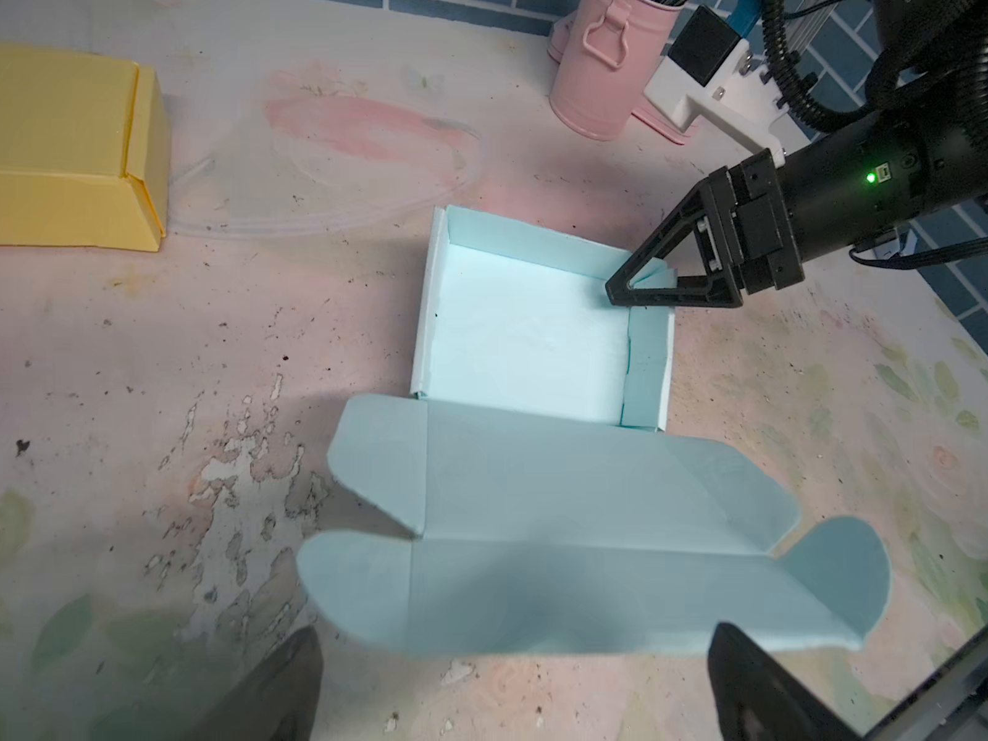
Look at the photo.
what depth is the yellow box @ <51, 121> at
Depth: 9.0 inches.
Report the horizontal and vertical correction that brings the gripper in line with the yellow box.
Move 9.8 inches left and 4.6 inches up to align with the yellow box.
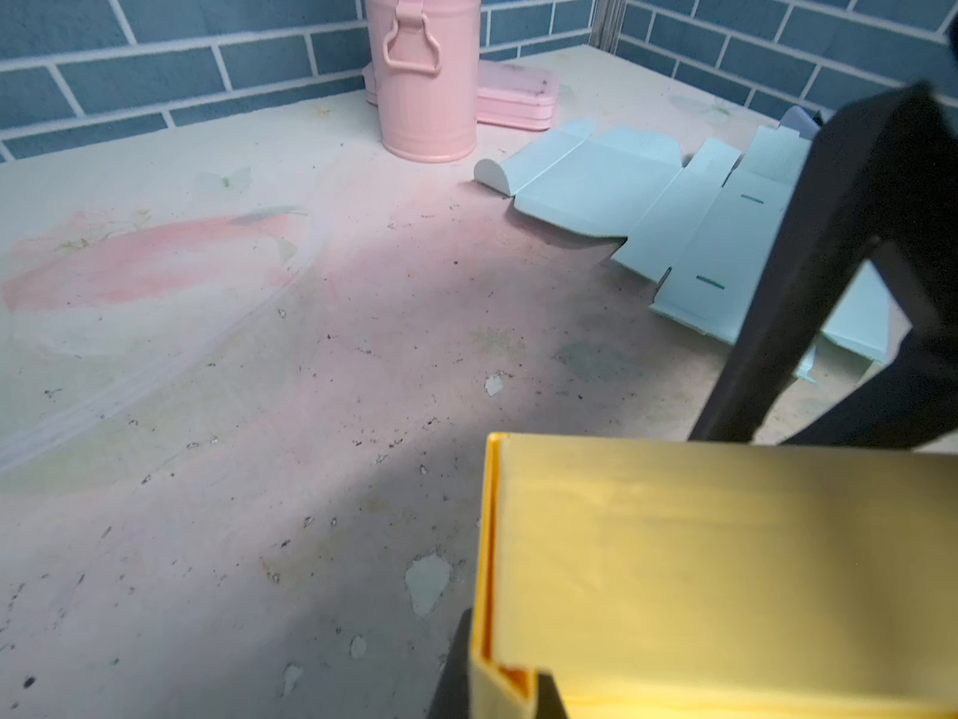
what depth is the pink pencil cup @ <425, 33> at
Depth: 11.8 inches.
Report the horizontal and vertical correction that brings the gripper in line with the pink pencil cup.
Move 1.8 inches left and 6.9 inches up to align with the pink pencil cup.
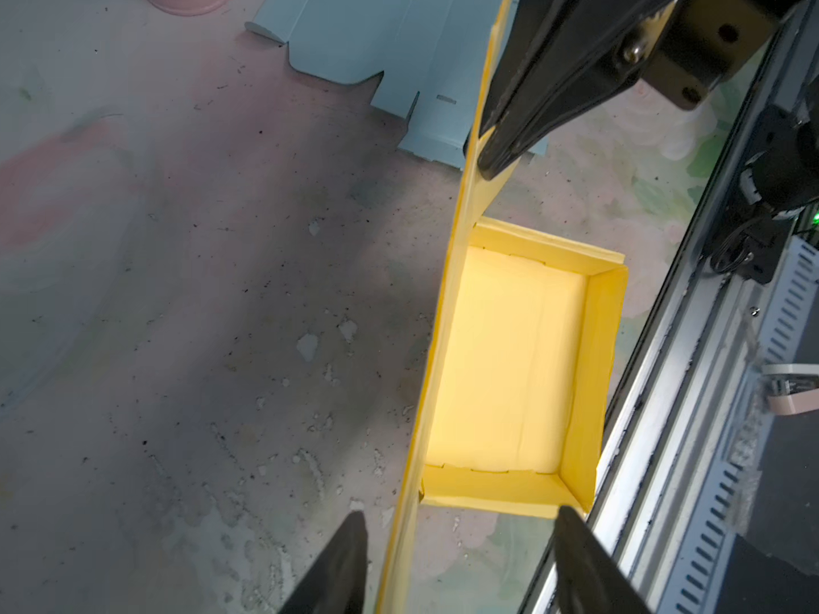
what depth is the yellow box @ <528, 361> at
Depth: 10.2 inches.
